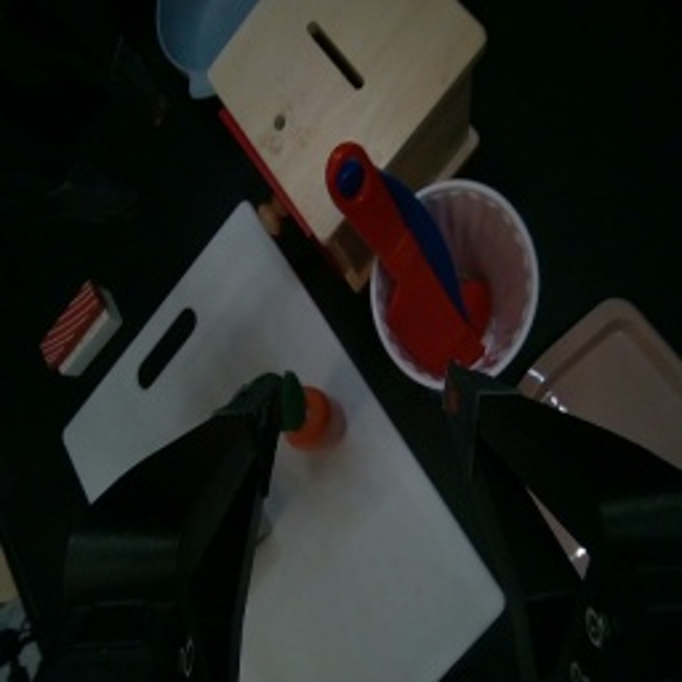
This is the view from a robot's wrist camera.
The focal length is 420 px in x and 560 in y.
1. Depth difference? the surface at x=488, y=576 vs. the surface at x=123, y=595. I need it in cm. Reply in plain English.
The additional distance from the camera to the surface at x=488, y=576, beyond the surface at x=123, y=595, is 26.1 cm.
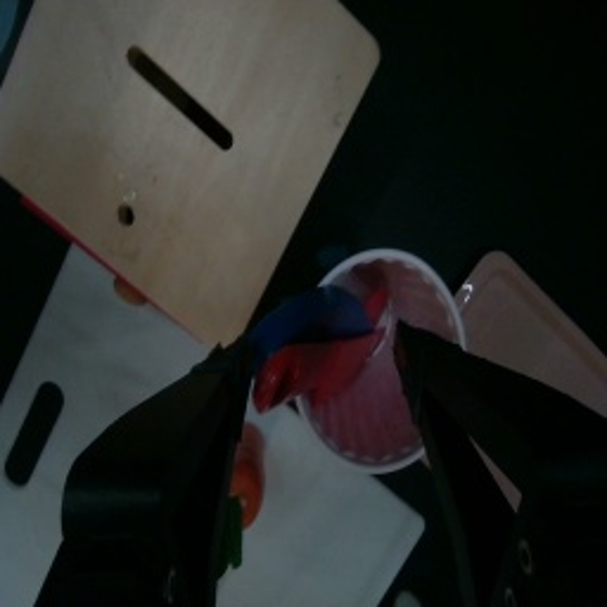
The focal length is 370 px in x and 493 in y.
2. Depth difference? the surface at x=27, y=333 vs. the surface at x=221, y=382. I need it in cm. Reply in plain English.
The additional distance from the camera to the surface at x=27, y=333, beyond the surface at x=221, y=382, is 21.2 cm.
